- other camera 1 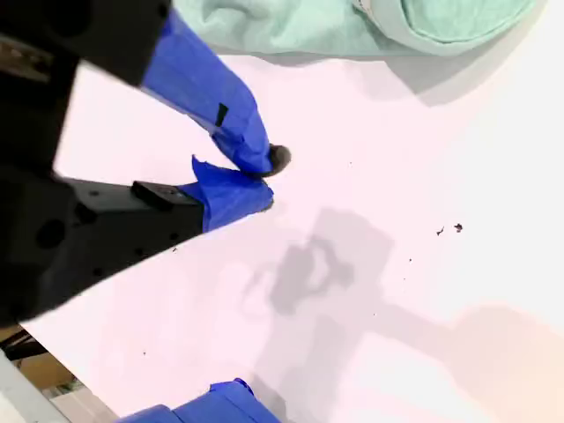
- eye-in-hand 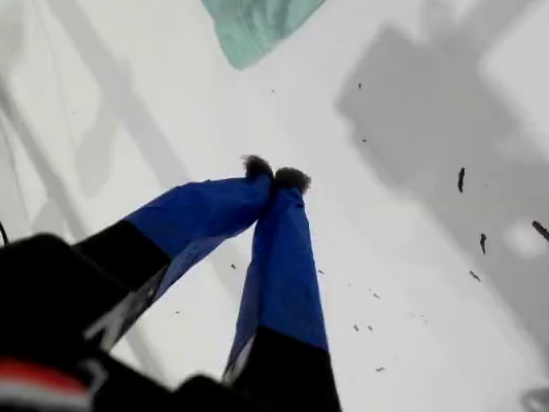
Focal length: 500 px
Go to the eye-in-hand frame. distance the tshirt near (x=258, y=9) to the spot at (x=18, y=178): 36.5 centimeters
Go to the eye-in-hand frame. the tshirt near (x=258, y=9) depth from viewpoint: 27.2 centimeters
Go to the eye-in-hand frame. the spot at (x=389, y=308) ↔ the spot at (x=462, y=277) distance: 4.4 centimeters
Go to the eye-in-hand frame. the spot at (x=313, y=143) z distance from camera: 27.2 centimeters
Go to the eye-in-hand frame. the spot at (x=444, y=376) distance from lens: 26.3 centimeters
